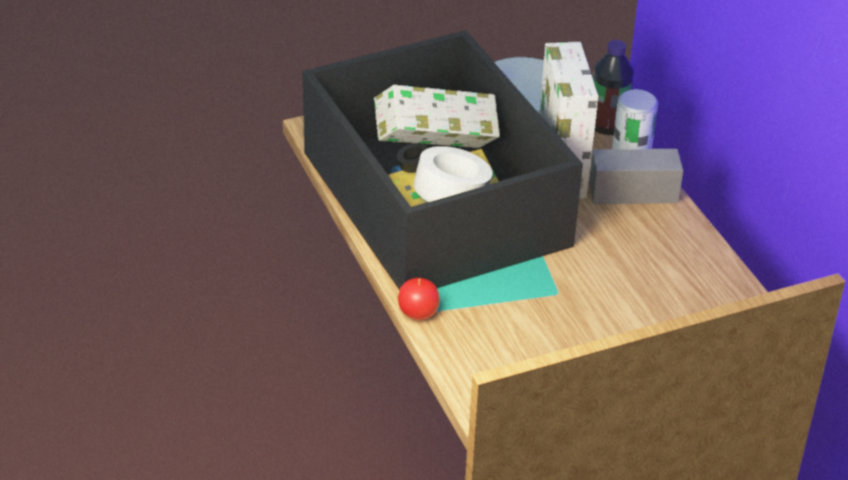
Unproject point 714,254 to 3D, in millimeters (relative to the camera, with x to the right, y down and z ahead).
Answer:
(465, 23, 2808)

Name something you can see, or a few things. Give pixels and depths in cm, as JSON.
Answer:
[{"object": "box", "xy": [436, 117], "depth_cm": 278.4}]

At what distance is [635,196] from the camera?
2888 mm

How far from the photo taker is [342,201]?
9.380 ft

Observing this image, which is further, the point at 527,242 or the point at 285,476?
the point at 285,476

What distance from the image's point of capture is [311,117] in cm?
289.0

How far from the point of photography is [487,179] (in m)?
2.733

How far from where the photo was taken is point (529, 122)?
2.808 meters

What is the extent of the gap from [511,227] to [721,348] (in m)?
0.391

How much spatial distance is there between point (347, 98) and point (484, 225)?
391mm

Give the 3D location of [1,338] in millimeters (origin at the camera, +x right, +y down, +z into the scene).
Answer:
(-936, 218, 3887)

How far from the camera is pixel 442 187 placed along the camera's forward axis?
2.708 metres

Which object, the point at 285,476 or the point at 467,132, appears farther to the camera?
the point at 285,476

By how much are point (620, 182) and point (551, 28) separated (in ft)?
6.817

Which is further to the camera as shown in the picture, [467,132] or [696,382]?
[467,132]

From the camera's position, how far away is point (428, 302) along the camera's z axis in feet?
8.649

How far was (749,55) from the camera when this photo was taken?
288.5 centimetres

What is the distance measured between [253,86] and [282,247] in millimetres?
658
